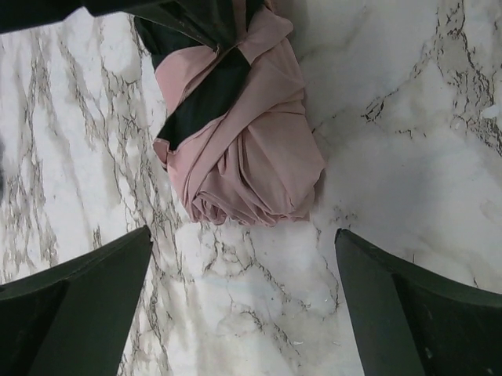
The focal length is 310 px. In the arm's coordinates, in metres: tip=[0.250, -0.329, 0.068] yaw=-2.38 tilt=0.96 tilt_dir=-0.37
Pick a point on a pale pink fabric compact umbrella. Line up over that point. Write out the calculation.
Pale pink fabric compact umbrella: at (248, 168)
Where the gripper would land: (262, 224)
Offset right in the picture ≈ -0.001 m
Offset up in the picture ≈ 0.030 m
Picture right, in the arm's axes = (cos(yaw), sin(yaw)) = (cos(-2.38), sin(-2.38)) = (-0.724, -0.690)
Picture up, in the arm's axes = (-sin(yaw), cos(yaw)) = (0.690, -0.724)
Move = offset right × picture right + offset up × picture up = -0.001 × (-0.724, -0.690) + 0.030 × (0.690, -0.724) = (0.021, -0.021) m
Target = tip + move = (0.250, -0.329) + (0.021, -0.021) = (0.271, -0.350) m
Distance to move = √(0.021² + (-0.021)²) = 0.030 m
Lined up before moving (within 0.02 m)? 0.030 ≥ 0.02, so no
